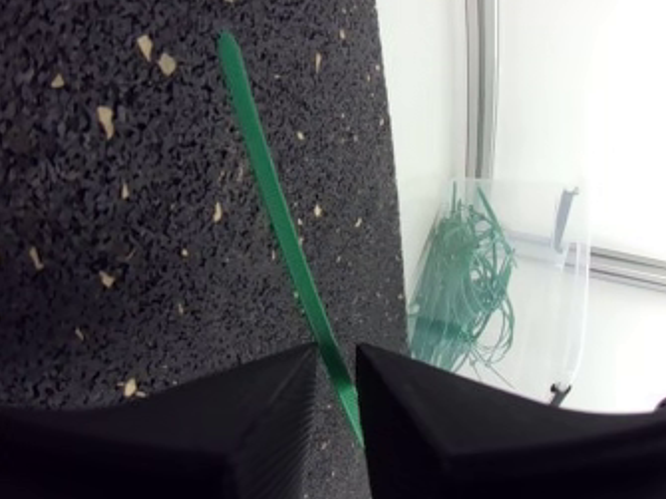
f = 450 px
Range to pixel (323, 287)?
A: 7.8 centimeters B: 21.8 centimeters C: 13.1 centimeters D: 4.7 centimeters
B
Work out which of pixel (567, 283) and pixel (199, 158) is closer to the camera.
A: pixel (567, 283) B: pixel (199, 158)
B
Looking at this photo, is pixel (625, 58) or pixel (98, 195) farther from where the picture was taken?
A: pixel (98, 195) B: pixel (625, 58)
B
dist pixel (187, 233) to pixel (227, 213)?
1.8 centimeters
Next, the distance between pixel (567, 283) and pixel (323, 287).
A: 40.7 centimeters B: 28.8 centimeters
B
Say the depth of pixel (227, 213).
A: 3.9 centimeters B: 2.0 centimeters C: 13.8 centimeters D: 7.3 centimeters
C
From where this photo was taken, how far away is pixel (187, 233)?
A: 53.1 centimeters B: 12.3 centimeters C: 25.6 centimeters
B
